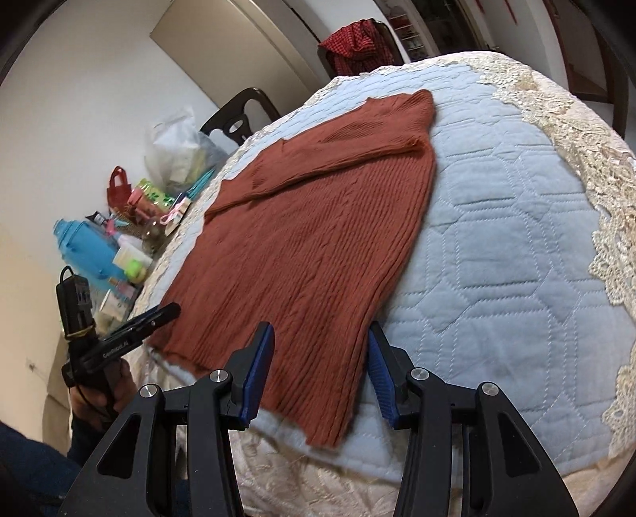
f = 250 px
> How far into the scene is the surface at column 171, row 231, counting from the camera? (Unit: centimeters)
60.6 cm
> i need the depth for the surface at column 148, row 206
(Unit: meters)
0.761 m
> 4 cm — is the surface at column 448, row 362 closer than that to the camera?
No
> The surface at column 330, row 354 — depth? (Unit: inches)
4.6 in
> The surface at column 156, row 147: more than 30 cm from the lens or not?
Yes
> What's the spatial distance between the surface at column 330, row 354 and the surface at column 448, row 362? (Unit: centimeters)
5.7 cm
